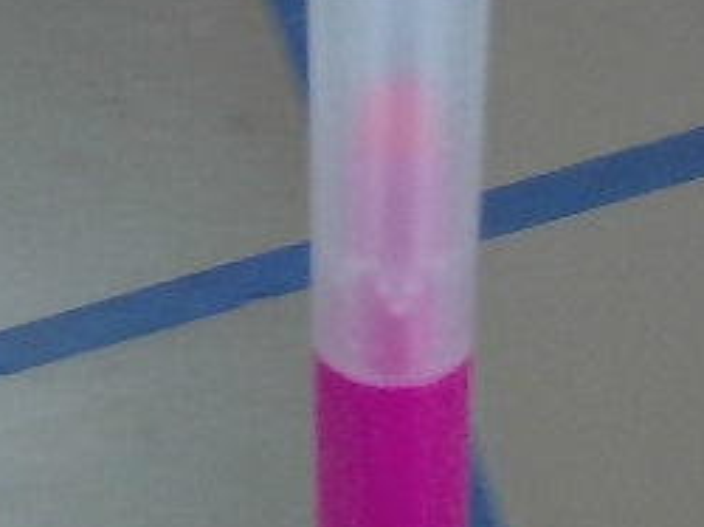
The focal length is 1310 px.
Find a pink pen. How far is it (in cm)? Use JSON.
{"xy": [392, 26], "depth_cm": 11.5}
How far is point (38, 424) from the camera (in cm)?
27.5
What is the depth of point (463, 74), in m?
0.12
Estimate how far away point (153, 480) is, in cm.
28.0
